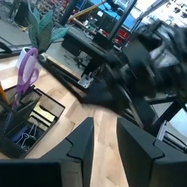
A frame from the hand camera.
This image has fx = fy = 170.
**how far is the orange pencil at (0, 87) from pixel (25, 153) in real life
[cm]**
Roughly 14.8 centimetres.

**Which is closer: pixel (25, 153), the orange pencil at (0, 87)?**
The orange pencil at (0, 87).

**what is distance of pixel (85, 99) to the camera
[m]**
Roughly 0.305 metres.

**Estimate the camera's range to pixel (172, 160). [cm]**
Roughly 5.7 centimetres.

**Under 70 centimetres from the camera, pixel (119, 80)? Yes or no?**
Yes.

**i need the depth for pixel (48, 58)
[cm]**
Roughly 89.6 centimetres.

